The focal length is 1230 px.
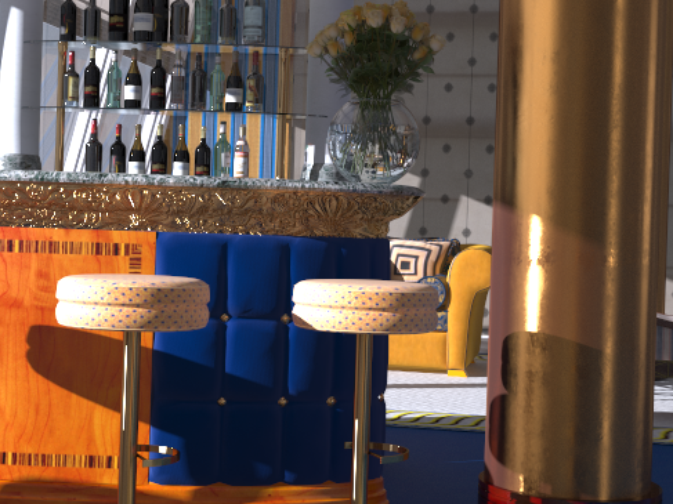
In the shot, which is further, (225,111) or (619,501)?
(225,111)

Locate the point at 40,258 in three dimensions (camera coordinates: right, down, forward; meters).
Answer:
(-0.87, 0.02, 3.55)

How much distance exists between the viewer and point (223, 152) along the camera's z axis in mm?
4787

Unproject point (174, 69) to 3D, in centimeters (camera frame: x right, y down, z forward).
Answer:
(-63, -71, 473)

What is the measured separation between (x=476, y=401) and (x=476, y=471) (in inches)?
75.0

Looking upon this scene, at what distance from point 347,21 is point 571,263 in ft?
3.19

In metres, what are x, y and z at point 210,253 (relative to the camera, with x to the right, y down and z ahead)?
(-0.37, 0.00, 3.58)

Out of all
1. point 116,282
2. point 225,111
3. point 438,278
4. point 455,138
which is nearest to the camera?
point 116,282

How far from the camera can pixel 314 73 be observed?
489cm

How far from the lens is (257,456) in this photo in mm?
3619

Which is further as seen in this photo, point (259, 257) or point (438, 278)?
point (438, 278)

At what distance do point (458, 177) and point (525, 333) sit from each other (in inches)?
251

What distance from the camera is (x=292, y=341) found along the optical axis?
11.9 ft

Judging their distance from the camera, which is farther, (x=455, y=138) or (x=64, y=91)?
(x=455, y=138)

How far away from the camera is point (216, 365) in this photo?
3.59m

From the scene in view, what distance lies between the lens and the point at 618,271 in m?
3.58

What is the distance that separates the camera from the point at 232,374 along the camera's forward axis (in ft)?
11.8

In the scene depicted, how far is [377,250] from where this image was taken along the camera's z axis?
12.4ft

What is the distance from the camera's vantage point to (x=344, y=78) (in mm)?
3733

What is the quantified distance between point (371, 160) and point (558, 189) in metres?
0.56

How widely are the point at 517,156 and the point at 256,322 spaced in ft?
3.01

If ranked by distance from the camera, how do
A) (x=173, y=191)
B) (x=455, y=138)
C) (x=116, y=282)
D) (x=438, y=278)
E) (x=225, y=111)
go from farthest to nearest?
(x=455, y=138) → (x=438, y=278) → (x=225, y=111) → (x=173, y=191) → (x=116, y=282)

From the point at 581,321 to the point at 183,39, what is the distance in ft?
8.67
